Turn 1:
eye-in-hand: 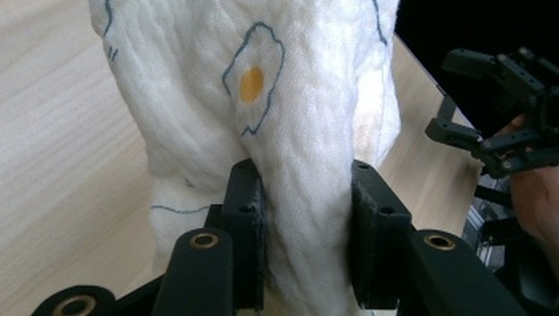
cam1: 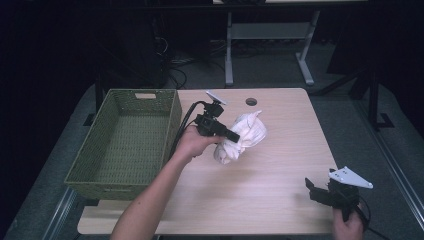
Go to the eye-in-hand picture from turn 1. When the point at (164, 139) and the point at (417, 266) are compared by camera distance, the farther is the point at (164, 139).
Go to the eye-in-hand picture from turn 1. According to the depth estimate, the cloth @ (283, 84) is 9 cm from the camera.
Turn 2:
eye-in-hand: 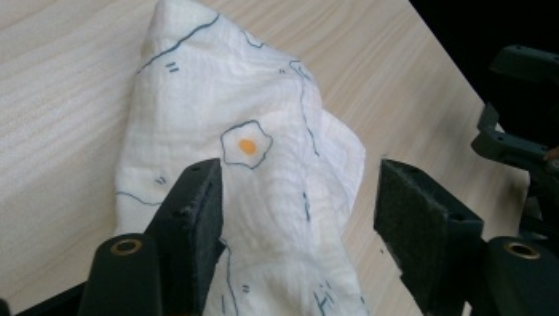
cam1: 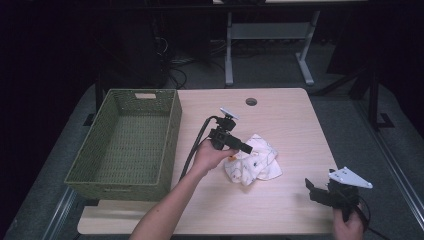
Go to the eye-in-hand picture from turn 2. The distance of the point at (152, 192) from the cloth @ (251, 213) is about 4 cm.
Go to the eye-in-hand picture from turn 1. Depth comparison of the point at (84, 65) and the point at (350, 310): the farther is the point at (84, 65).
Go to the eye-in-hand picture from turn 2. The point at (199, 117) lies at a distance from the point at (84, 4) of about 9 cm.
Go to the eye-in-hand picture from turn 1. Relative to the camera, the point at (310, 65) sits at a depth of 8 cm.
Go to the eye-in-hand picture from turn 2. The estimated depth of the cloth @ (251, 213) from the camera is 15 cm.
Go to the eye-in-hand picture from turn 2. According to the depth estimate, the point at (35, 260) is 13 cm from the camera.
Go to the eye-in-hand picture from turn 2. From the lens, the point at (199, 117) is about 16 cm away.
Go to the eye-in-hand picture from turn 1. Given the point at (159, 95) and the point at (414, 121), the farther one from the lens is the point at (414, 121).
